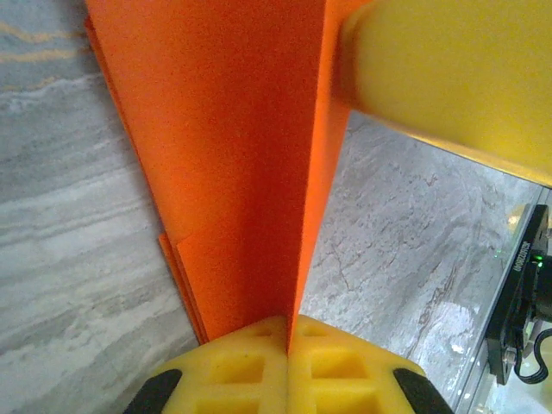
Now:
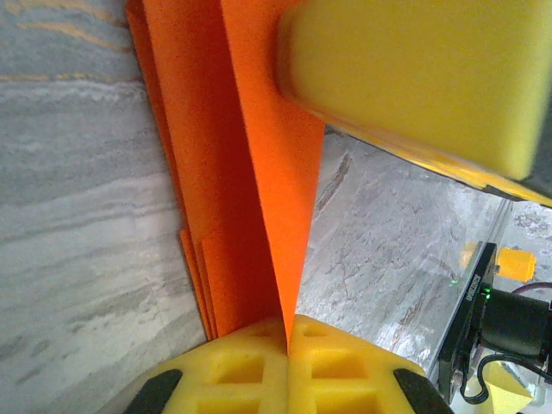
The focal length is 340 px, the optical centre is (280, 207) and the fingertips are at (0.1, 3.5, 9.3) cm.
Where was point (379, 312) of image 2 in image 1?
[396, 299]
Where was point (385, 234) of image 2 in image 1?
[390, 213]
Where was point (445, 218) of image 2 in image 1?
[473, 186]
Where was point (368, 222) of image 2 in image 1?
[365, 204]
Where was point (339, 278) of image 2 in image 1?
[333, 269]
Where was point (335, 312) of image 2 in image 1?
[334, 306]
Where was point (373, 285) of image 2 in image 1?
[381, 270]
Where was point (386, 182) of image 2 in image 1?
[383, 156]
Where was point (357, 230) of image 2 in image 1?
[351, 215]
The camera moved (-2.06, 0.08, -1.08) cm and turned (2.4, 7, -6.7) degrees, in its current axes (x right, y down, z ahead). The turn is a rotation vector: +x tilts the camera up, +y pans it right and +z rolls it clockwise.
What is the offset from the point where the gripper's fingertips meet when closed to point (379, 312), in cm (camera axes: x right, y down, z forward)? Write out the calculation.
In image 1: (396, 299)
Lens distortion: small
With the camera's turn undone = (396, 299) rotated by (-2.4, -7, 6.7) degrees = (341, 322)
Shift in x = 341 − 379 = -38 px
Pixels from centre = 341 − 280 = 61 px
Depth = (focal length × move right − pixels from centre × move ahead) / shift = (340 × (-2.06) − 61 × (-1.08)) / (-38) = (-700.4 − (-65.88)) / (-38) = -634.52 / (-38) = 16.7 cm
Right of the camera = (x − centre x) × depth / focal length = (379 − 280) × 16.7 / 340 = 4.9 cm
Down from the camera = (y − centre y) × depth / focal length = (312 − 207) × 16.7 / 340 = 5.2 cm
From the fingertips = (right, down, depth) − fingertips = (4.9, 5.2, 16.7) − (0.1, 3.5, 9.3) = (4.8, 1.7, 7.4) cm
Between the fingers? no
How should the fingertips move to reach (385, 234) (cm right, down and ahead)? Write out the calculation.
In image 1: (390, 213)
Lens distortion: small
With the camera's turn undone = (390, 213) rotated by (-2.4, -7, 6.7) degrees = (344, 237)
Shift in x = 344 − 385 = -41 px
Pixels from centre = 344 − 280 = 64 px
Depth = (focal length × move right − pixels from centre × move ahead) / shift = (340 × (-2.06) − 64 × (-1.08)) / (-41) = (-700.4 − (-69.12)) / (-41) = -631.28 / (-41) = 15.4 cm
Right of the camera = (x − centre x) × depth / focal length = (385 − 280) × 15.4 / 340 = 4.8 cm
Down from the camera = (y − centre y) × depth / focal length = (234 − 207) × 15.4 / 340 = 1.2 cm
From the fingertips = (right, down, depth) − fingertips = (4.8, 1.2, 15.4) − (0.1, 3.5, 9.3) = (4.7, -2.3, 6.1) cm
Between the fingers? no
